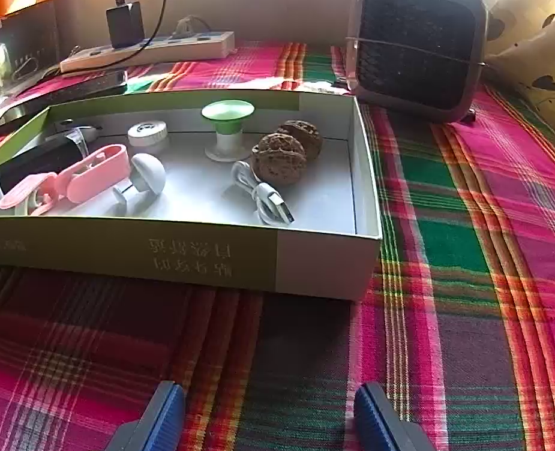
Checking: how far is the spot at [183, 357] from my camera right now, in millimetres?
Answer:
131
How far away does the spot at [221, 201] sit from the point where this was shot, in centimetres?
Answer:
20.1
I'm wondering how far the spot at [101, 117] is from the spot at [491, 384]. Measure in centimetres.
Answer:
30.3
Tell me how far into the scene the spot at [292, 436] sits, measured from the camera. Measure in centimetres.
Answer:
10.8
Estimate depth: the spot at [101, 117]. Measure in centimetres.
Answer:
26.0
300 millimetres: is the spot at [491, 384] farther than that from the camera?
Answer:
No
